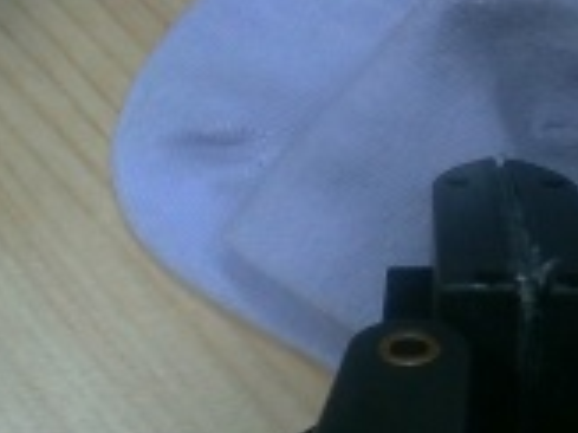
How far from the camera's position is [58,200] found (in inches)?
5.06

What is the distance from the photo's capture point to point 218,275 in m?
0.11

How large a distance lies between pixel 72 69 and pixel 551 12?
0.284ft

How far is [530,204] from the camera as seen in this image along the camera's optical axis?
82 millimetres

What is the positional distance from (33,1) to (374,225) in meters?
0.08

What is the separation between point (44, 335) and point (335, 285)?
0.160 feet

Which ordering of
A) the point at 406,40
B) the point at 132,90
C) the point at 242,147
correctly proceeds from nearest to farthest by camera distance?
the point at 406,40 < the point at 242,147 < the point at 132,90

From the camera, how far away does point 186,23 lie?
13.4cm

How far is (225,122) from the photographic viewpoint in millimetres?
115

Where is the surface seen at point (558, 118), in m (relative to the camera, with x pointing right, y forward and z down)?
(0.031, 0.085, -0.011)

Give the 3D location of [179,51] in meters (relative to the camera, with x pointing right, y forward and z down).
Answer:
(-0.017, 0.131, -0.027)

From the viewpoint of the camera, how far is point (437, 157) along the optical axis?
0.304 ft

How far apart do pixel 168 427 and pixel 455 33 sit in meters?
0.07

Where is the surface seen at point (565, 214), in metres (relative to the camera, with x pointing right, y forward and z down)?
(0.029, 0.079, 0.000)

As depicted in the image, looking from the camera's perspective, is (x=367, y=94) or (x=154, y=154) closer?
(x=367, y=94)

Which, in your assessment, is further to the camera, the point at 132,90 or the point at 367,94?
the point at 132,90

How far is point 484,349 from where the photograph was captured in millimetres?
72

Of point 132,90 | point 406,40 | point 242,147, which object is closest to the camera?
point 406,40

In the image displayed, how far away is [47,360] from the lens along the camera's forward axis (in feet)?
0.39

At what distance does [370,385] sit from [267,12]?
0.233ft

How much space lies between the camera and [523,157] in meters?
0.09

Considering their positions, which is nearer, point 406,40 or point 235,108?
point 406,40
